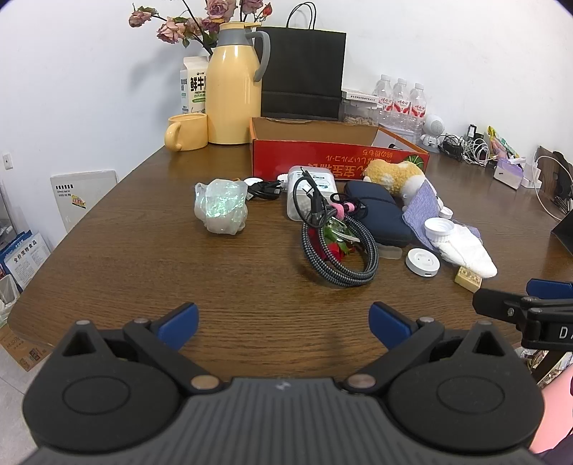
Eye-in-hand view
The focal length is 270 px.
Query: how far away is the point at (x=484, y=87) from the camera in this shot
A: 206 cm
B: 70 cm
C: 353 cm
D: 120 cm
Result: B
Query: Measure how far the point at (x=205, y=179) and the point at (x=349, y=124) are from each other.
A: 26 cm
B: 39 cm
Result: B
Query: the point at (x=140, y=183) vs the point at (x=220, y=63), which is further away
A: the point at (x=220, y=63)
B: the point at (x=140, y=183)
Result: A
